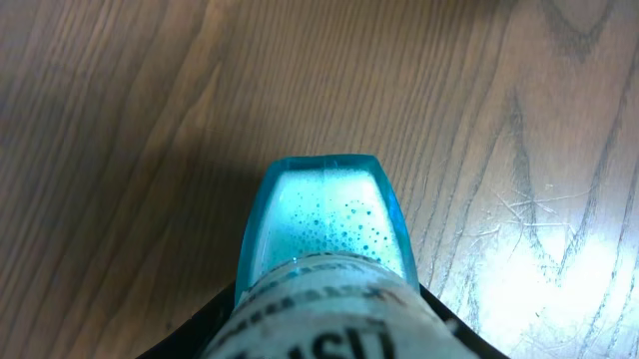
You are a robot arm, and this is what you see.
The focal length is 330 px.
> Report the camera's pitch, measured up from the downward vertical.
6°
